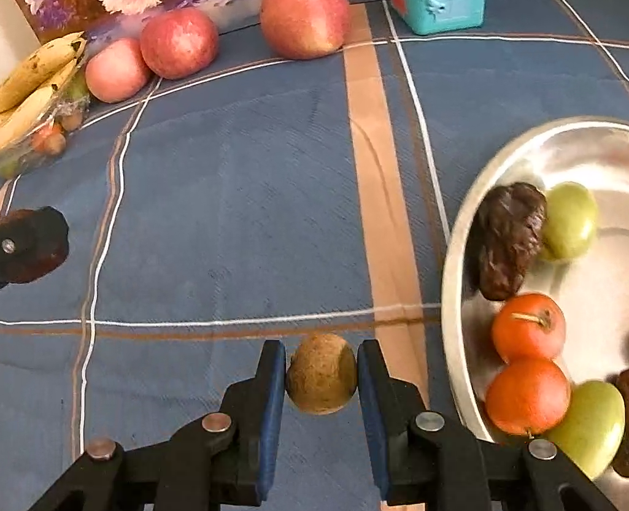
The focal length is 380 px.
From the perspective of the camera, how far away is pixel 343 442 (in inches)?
6.40

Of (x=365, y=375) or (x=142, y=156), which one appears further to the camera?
(x=142, y=156)

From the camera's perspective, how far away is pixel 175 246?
232 millimetres

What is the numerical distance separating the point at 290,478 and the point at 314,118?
0.22 meters

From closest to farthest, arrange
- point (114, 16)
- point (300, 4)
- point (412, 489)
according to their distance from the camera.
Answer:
point (412, 489) < point (300, 4) < point (114, 16)

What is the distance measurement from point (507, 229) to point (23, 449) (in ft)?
1.15

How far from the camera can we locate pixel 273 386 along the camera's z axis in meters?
0.09

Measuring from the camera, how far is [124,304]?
224 millimetres

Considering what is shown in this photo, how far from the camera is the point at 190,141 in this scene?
0.27m

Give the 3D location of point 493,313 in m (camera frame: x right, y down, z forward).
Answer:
(0.084, 0.028, 0.163)

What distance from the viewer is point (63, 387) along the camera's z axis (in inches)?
8.26

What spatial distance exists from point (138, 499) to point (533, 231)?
160mm

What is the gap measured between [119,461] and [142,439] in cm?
15.2

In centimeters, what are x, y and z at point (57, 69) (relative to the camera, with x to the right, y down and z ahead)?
(-26.3, -19.1, 28.4)

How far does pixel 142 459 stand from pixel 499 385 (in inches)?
4.87

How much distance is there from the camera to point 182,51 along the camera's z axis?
284 mm

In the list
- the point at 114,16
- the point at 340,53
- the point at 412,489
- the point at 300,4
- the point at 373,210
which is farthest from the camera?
the point at 114,16

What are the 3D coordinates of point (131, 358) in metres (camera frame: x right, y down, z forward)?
(-0.113, 0.064, 0.207)

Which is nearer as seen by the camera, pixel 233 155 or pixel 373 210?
pixel 373 210

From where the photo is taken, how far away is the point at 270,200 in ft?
0.74

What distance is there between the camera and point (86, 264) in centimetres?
24.8

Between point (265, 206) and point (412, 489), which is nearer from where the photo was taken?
point (412, 489)

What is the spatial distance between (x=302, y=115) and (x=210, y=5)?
0.20m
